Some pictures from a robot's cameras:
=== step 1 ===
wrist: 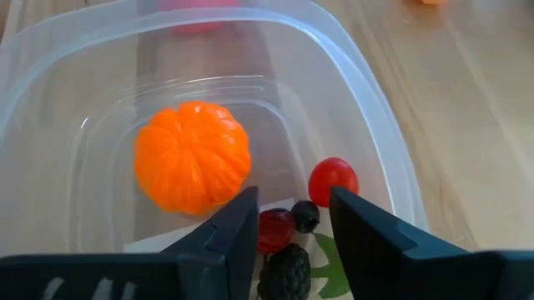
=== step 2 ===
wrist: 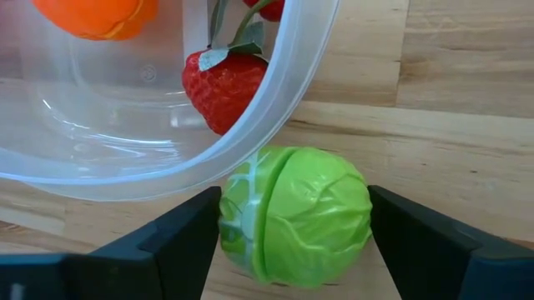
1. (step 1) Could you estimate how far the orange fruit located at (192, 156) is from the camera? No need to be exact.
11 centimetres
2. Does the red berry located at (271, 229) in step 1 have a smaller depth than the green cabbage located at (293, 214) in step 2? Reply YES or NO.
NO
